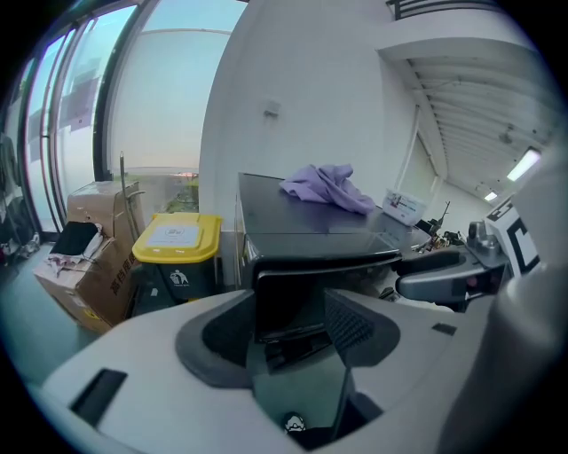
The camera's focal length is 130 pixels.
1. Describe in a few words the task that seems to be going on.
Possibly handling the dark cabinet-like unit
2. The spot at column 288, row 301 is how far from the camera (mm)? Tell me briefly.
Depth: 102 mm.
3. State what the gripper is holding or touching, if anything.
The gripper doesn't appear to be holding anything, though its fingers are close to the edge of a dark surface.
4. What's the 3D distance the spot at column 288, row 301 to pixel column 304, row 136 (mm)? Tell me briefly.
About 989 mm, straight-line.
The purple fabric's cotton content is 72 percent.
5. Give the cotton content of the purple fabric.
The purple fabric's cotton content is 72 percent.
6. camera-to-pixel column 362, row 191 minus camera-to-pixel column 313, row 204 (mm)? Tell me briefly.
By about 1053 mm.
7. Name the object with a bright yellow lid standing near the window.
It is a waste bin.
